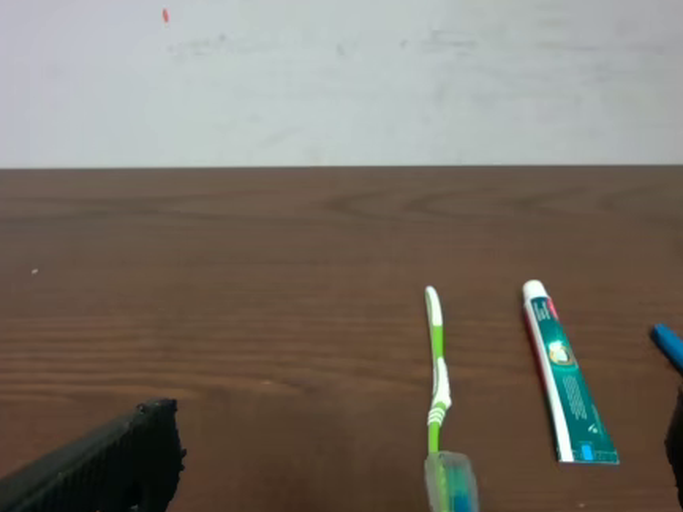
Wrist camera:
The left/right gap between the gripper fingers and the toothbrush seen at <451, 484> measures 1.9 cm right.
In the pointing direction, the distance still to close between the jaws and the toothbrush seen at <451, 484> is 10.3 cm.
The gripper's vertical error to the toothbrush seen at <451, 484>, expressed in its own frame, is 14.7 cm down.
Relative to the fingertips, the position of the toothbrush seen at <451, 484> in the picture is lower.
